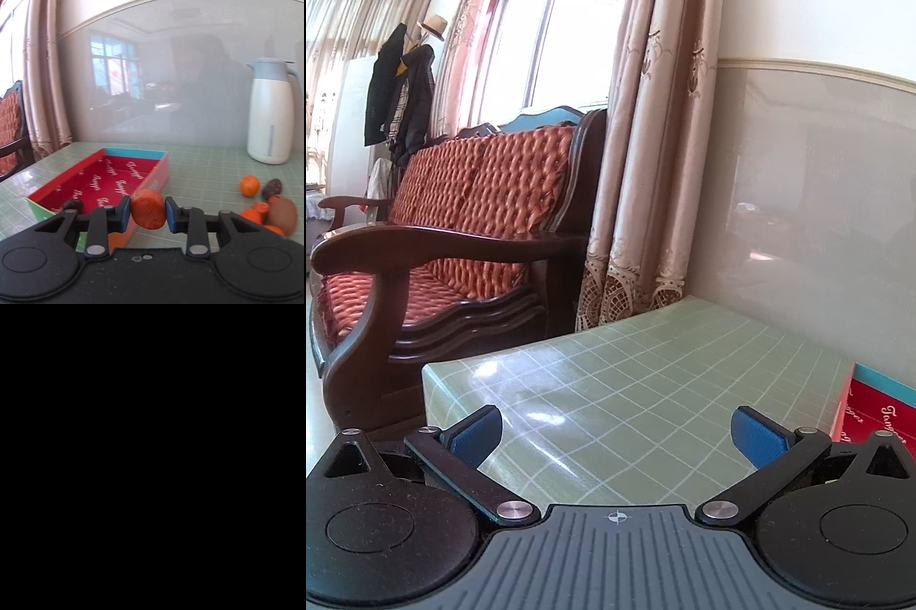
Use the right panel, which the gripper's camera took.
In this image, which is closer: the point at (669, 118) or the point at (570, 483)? The point at (570, 483)
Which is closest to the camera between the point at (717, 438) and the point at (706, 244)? The point at (717, 438)
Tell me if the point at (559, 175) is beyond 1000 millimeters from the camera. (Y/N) N
